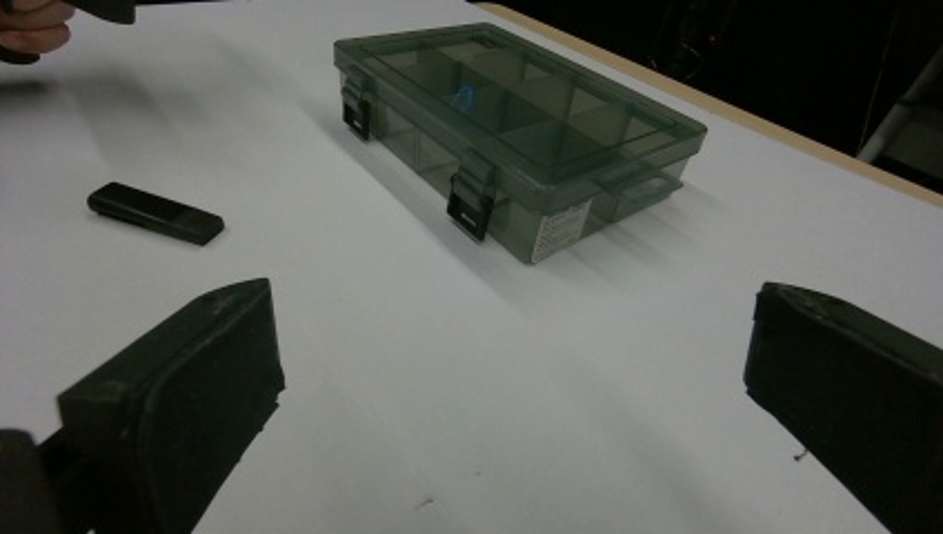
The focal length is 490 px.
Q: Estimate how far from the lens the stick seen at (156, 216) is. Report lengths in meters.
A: 0.222
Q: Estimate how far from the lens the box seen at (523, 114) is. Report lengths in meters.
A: 0.285
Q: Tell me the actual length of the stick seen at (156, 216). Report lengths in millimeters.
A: 63
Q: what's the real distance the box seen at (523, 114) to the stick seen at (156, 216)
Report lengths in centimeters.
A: 19.9
